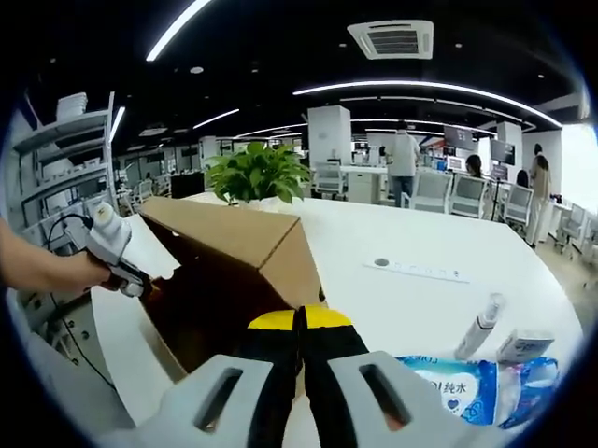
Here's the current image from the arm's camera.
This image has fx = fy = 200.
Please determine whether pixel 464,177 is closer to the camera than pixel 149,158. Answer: yes
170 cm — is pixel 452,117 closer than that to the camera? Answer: no
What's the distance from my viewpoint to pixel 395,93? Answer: Roughly 378 cm from the viewpoint.
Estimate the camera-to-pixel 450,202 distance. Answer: Somewhere near 182 cm.
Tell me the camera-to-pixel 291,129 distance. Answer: Somewhere near 550 cm.
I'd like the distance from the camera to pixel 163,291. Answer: Pixel 163,291 sits about 27 cm away.
